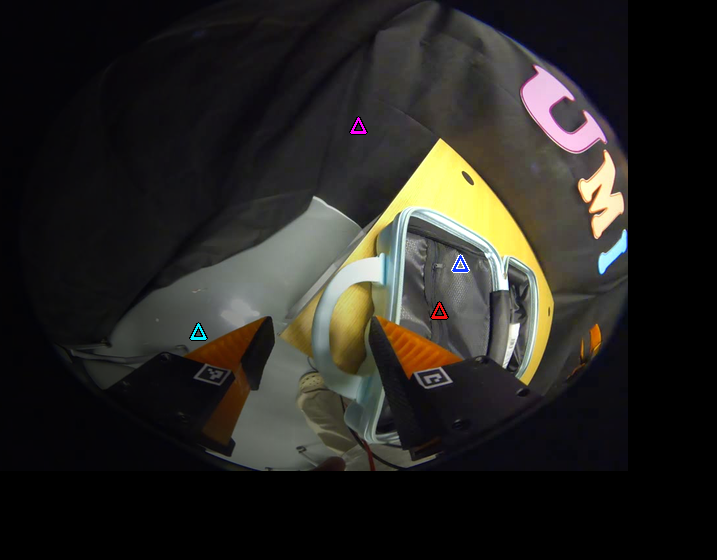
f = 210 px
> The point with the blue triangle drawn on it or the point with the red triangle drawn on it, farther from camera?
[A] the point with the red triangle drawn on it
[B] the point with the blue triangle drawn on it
B
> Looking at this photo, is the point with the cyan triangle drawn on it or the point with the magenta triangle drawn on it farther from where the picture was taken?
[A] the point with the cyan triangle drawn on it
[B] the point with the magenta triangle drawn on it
A
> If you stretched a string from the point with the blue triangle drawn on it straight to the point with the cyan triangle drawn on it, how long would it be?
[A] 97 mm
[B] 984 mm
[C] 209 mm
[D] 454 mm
B
